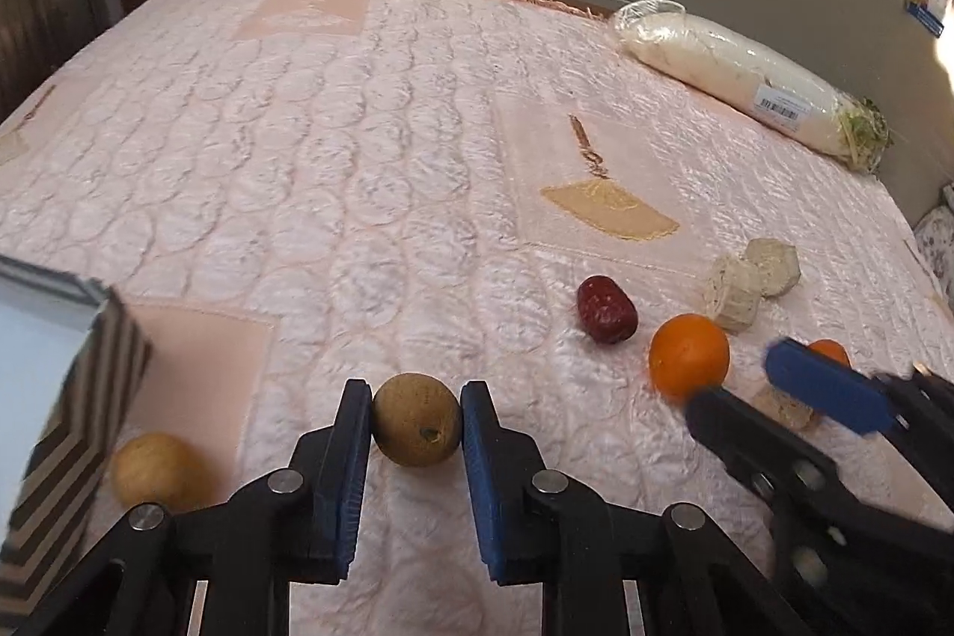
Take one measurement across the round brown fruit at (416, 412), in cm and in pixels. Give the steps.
Actual size ≈ 2.5 cm
Opposite edges: (416, 372), (416, 468)
Size in the image = 468 - 372 = 96 px
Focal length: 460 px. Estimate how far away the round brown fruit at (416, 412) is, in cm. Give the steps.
Distance from the camera = focal length · actual size / size in the image = 460 · 2.5 / 96 = 12.0 cm
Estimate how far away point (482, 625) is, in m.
0.102
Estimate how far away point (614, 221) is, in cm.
20.6
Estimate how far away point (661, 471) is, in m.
0.133
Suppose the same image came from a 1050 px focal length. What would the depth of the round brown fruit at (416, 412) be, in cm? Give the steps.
Distance from the camera = focal length · actual size / size in the image = 1050 · 2.5 / 96 = 27.3 cm
